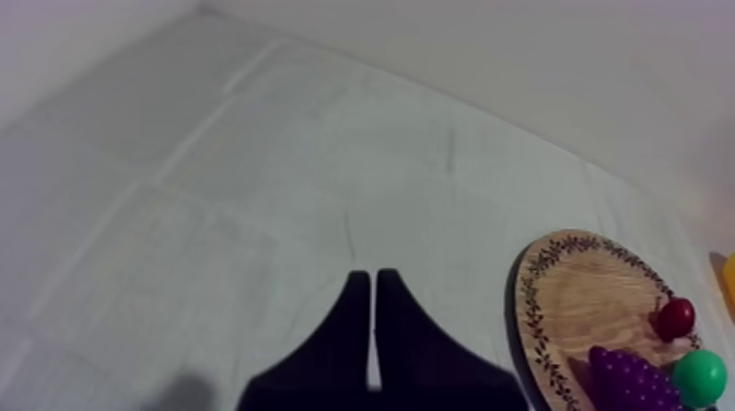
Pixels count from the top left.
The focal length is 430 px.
In this image, is the board located at (x=568, y=296) over 0.9 m away from the camera? Reply YES or NO.
NO.
What's nearer the camera in this picture, point (x=298, y=278) or point (x=427, y=250)?
Point (x=298, y=278).
Measure how far point (x=298, y=278) and point (x=19, y=108) are from each other.
0.402 m.
Depth to point (x=571, y=355), please.
0.334 m.
Work out how far point (x=19, y=108) is from the camera's viewpoint.
0.367 m.
At what distance from the camera does point (x=411, y=167) appear?
0.486 m.
